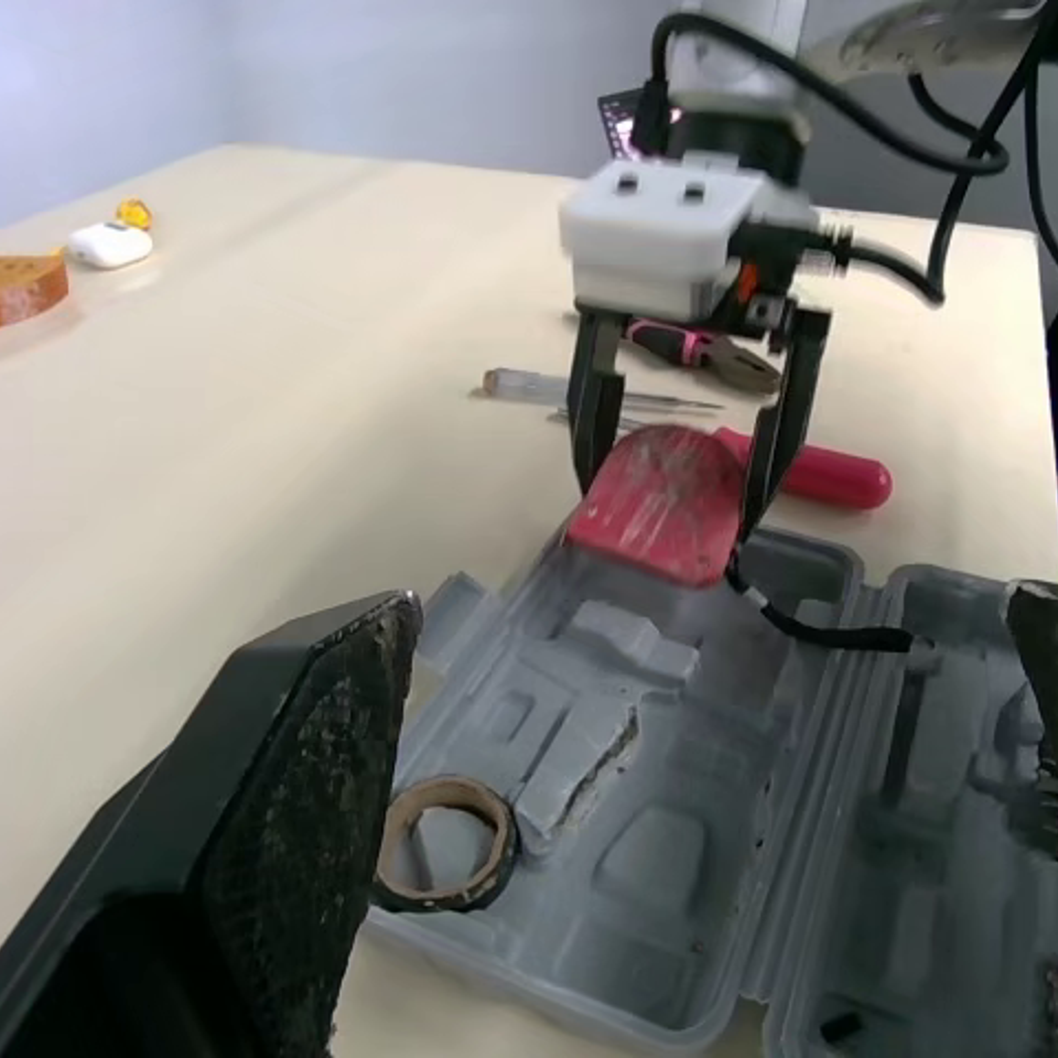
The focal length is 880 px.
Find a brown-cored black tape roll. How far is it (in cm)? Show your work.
Pixel: (448, 792)
Edge pixels: (444, 776), (444, 909)
Size in pixels = 909 - 776 = 133 px
True size ≈ 3.6 cm
Depth = focal length × true size / size in pixels = 880 × 3.6 / 133 = 23.8 cm
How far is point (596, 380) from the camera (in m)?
0.316
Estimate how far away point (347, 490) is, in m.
0.381
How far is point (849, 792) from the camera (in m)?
0.253
